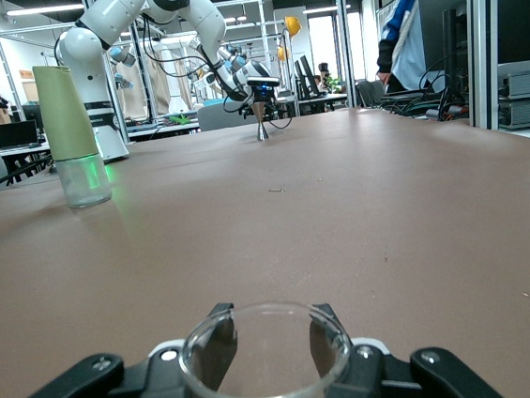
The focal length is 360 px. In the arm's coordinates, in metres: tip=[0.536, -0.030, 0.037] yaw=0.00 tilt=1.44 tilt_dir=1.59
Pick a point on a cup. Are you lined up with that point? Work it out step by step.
Cup: pixel (268, 355)
Where the gripper would land if lowered straight down: (287, 394)
Offset right in the picture ≈ -0.011 m
Offset up in the picture ≈ 0.028 m
Picture right, in the arm's axes = (cos(yaw), sin(yaw)) = (cos(0.00), sin(0.00)) = (1.000, 0.000)
Picture up, in the arm's axes = (-sin(yaw), cos(yaw)) = (0.000, 1.000)
Move = offset right * picture right + offset up * picture up = -0.011 * (1.000, 0.000) + 0.028 * (0.000, 1.000) = (-0.011, 0.028) m
Target = tip + move = (0.536, -0.030) + (-0.011, 0.028) = (0.525, -0.002) m
Distance to move = sqrt((-0.011)^2 + 0.028^2) = 0.030 m
Lined up (within 0.02 m)? 0.030 >= 0.02, so no
